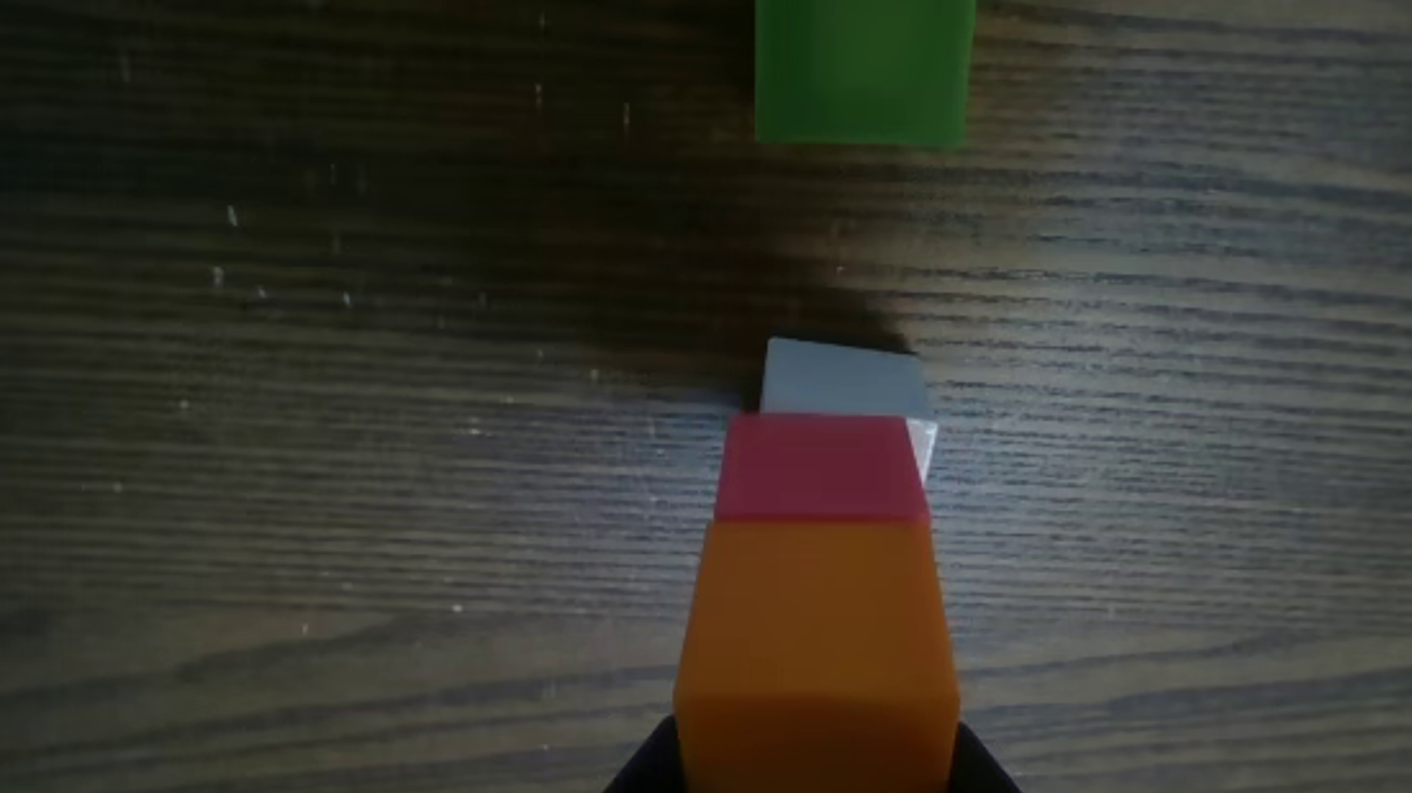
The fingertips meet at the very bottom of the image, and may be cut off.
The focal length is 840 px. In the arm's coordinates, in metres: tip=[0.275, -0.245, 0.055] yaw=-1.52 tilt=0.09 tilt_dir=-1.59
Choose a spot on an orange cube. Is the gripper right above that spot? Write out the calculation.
Orange cube: at (817, 681)
Spot straight below the gripper: (805, 771)
Gap right in the image ≈ 0.001 m
Gap up in the image ≈ 0.021 m
Image right, in the arm's axes = (cos(yaw), sin(yaw)) = (cos(-1.52), sin(-1.52)) = (0.051, -0.999)
Image up, in the arm's axes = (-sin(yaw), cos(yaw)) = (0.999, 0.051)
Move = gap right · image right + gap up · image up = 0.001 · (0.051, -0.999) + 0.021 · (0.999, 0.051) = (0.021, 0.000) m
Target = tip + move = (0.275, -0.245) + (0.021, 0.000) = (0.296, -0.245) m
Distance to move = √(0.021² + 0.000²) = 0.021 m
Lined up (within 0.02 m)? 0.021 ≥ 0.02, so no
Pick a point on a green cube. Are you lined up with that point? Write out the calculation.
Green cube: at (863, 60)
Spot straight below the gripper: (805, 771)
Gap right in the image ≈ 0.010 m
Gap up in the image ≈ 0.074 m
Image right, in the arm's axes = (cos(yaw), sin(yaw)) = (cos(-1.52), sin(-1.52)) = (0.051, -0.999)
Image up, in the arm's axes = (-sin(yaw), cos(yaw)) = (0.999, 0.051)
Move = gap right · image right + gap up · image up = 0.010 · (0.051, -0.999) + 0.074 · (0.999, 0.051) = (0.074, -0.006) m
Target = tip + move = (0.275, -0.245) + (0.074, -0.006) = (0.349, -0.251) m
Distance to move = √(0.074² + (-0.006)²) = 0.074 m
Lined up (within 0.02 m)? 0.074 ≥ 0.02, so no
